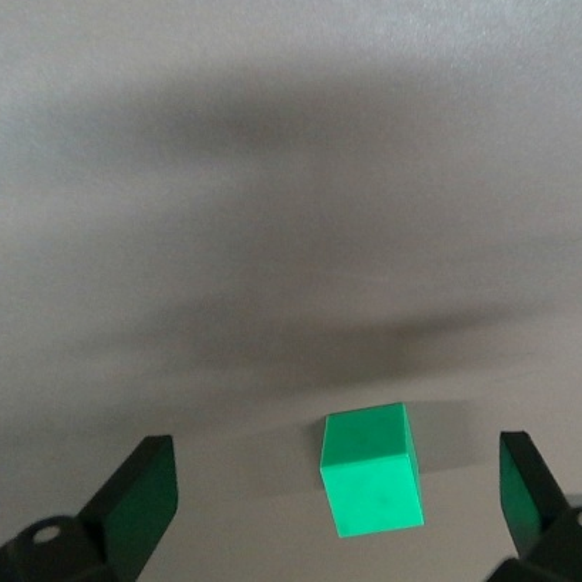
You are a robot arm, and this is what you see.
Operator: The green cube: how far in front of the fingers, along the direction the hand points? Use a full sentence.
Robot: The axial distance from the jaws to the green cube is 4.5 centimeters.
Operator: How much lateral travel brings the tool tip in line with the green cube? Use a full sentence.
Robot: The lateral move that lines the hand up with the green cube is 0.9 centimeters to the right.
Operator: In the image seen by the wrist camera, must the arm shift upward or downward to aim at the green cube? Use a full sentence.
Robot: In the wrist camera frame, the gripper points at the green cube by going down.
